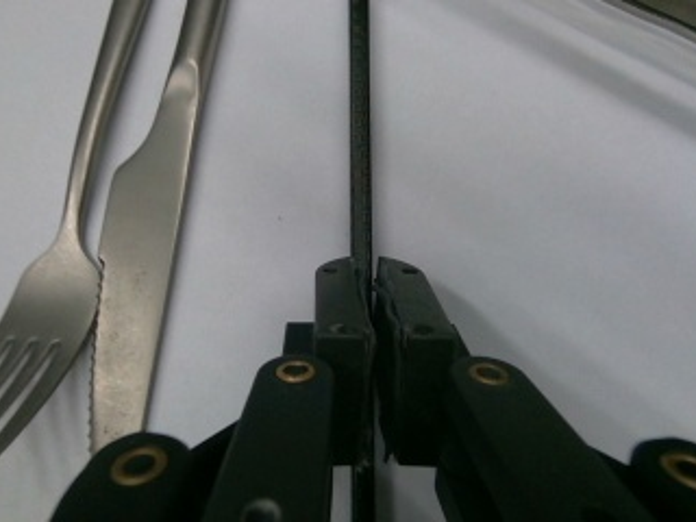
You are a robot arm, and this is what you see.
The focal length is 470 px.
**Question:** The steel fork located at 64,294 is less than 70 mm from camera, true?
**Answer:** No.

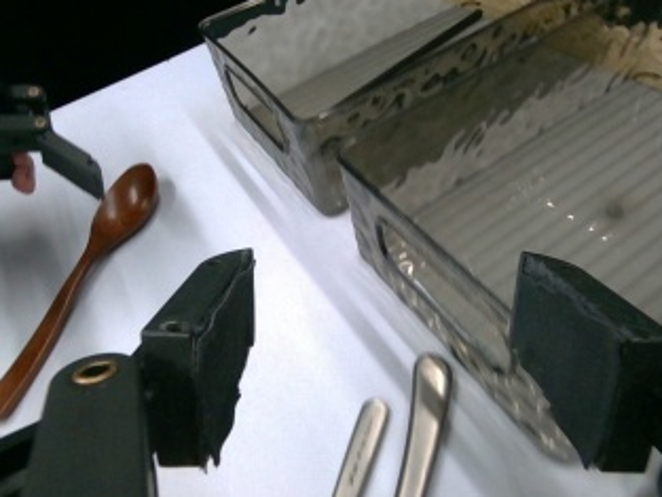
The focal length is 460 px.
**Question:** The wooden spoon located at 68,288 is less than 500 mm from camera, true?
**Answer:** Yes.

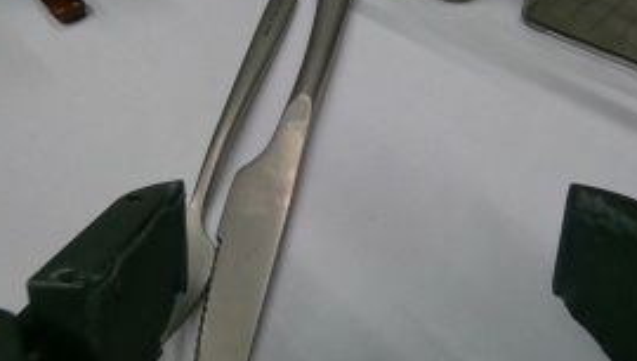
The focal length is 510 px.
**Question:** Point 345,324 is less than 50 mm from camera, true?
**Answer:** No.

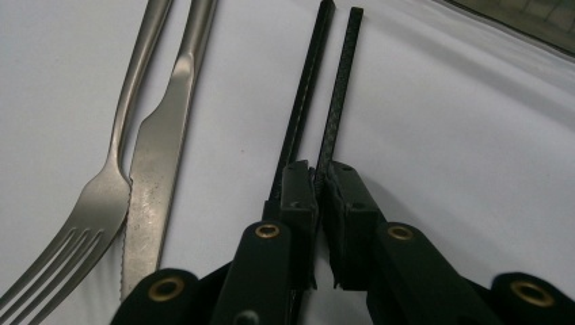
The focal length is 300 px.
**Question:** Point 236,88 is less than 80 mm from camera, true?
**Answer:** No.

